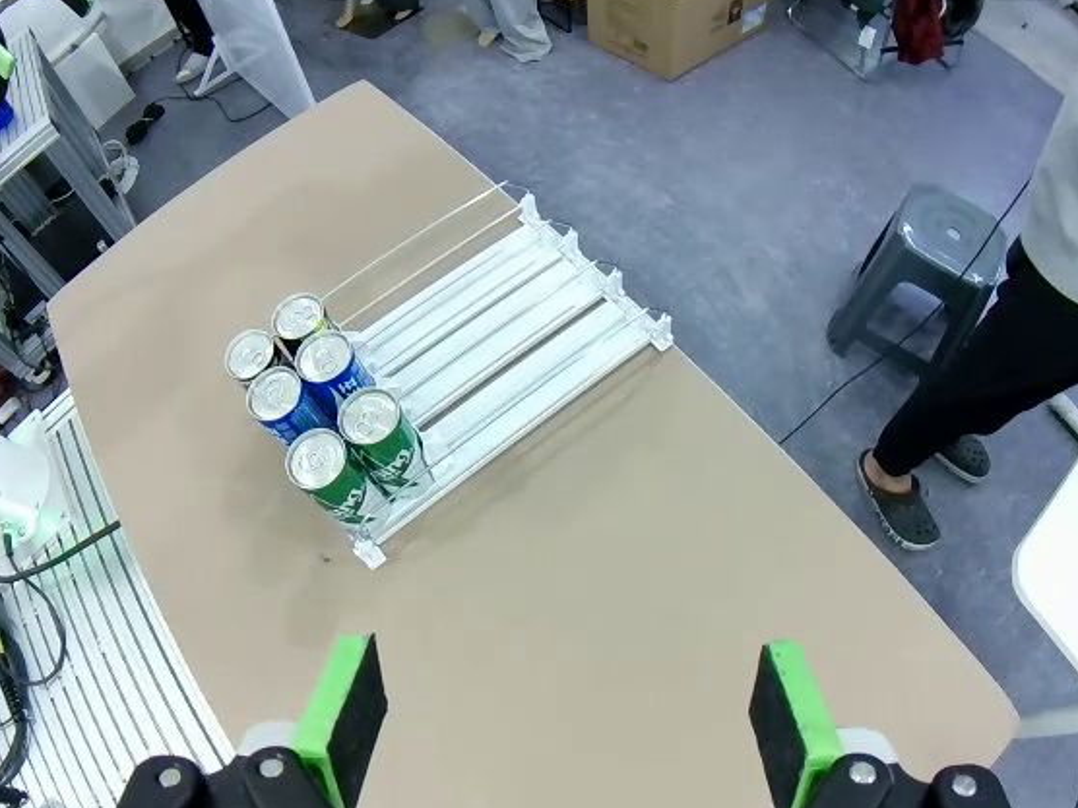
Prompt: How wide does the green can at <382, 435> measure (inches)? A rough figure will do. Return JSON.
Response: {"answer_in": 2}

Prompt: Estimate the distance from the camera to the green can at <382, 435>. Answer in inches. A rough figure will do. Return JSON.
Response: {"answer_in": 21}

